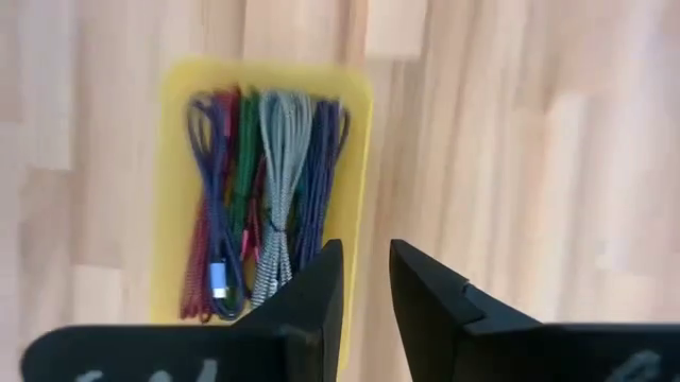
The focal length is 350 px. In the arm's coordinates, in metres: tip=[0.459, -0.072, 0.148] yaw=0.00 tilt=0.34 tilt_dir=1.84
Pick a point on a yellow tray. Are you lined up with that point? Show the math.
Yellow tray: at (202, 74)
Going straight down, the gripper lands at: (370, 214)
Offset right in the image ≈ -0.122 m
Offset up in the image ≈ 0.101 m
Image right, in the arm's axes = (cos(yaw), sin(yaw)) = (cos(0.00), sin(0.00)) = (1.000, 0.000)
Image up, in the arm's axes = (-sin(yaw), cos(yaw)) = (0.000, 1.000)
Move = offset right × image right + offset up × image up = -0.122 × (1.000, 0.000) + 0.101 × (0.000, 1.000) = (-0.122, 0.101) m
Goal = tip + move = (0.459, -0.072) + (-0.122, 0.101) = (0.337, 0.029) m
Length of the move = √((-0.122)² + 0.101²) = 0.158 m
Lined up (within 0.02 m)? 0.158 ≥ 0.02, so no
